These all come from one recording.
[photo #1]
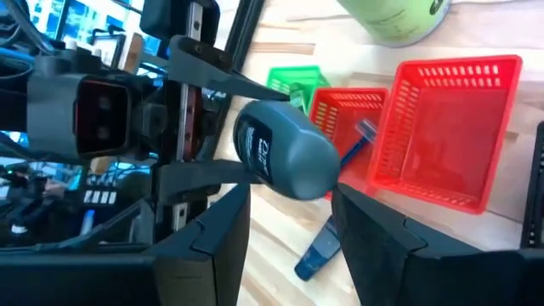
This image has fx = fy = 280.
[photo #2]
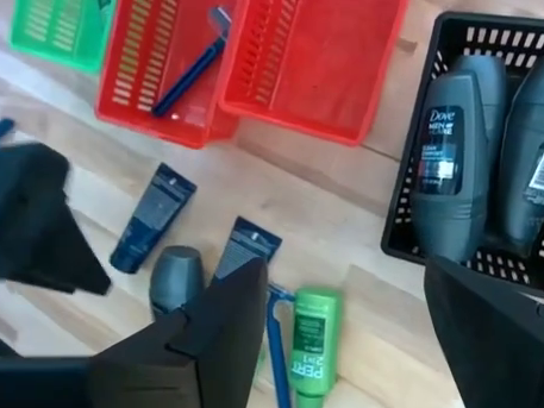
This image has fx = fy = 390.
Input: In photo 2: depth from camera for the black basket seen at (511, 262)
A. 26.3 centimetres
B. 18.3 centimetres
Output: A. 26.3 centimetres
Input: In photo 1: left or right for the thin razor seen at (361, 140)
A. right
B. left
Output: A. right
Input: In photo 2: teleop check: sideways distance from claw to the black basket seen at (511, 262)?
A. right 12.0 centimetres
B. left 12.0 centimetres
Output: A. right 12.0 centimetres
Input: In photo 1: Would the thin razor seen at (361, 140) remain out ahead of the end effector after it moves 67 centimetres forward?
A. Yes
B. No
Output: B. No
